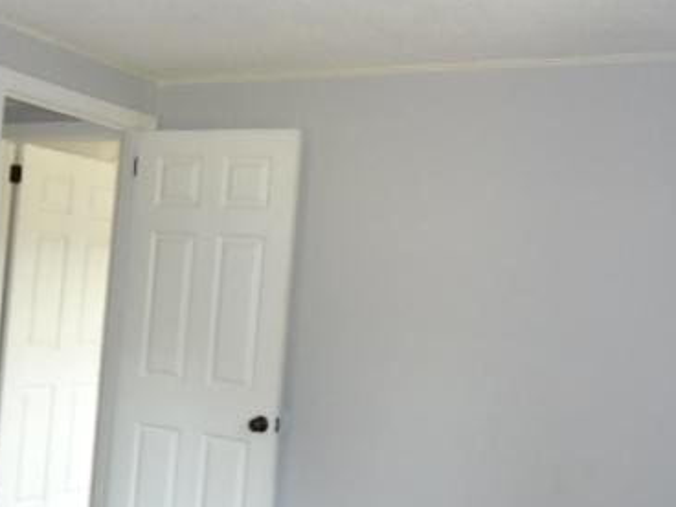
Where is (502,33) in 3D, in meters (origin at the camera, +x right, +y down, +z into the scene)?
(0.54, -0.72, 2.78)

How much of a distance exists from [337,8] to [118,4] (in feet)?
2.36

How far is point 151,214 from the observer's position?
3.56 metres

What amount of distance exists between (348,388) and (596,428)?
94 centimetres

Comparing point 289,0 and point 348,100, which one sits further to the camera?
point 348,100

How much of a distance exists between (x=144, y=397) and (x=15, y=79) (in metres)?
1.37

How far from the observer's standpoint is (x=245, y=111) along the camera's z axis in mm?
3573

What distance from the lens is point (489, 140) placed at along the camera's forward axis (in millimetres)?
3102

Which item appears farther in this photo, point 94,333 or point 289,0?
point 94,333

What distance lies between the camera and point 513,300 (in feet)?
9.89

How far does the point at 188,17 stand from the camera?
281 cm

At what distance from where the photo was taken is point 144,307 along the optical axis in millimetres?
3541

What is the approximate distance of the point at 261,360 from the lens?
3280 mm

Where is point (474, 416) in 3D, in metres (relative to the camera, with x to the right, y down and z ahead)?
(0.50, 0.59, 3.04)

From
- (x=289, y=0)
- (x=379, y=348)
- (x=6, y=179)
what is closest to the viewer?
(x=289, y=0)

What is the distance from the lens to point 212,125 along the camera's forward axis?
3638mm

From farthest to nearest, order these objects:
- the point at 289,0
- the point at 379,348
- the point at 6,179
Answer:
the point at 6,179, the point at 379,348, the point at 289,0

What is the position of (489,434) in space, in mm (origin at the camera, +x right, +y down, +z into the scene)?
(544, 650, 3012)

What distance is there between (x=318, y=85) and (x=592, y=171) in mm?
1157

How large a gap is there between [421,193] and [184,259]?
1027 millimetres

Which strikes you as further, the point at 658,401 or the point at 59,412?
the point at 59,412

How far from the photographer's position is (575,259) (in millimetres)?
2929

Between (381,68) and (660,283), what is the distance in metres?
1.31
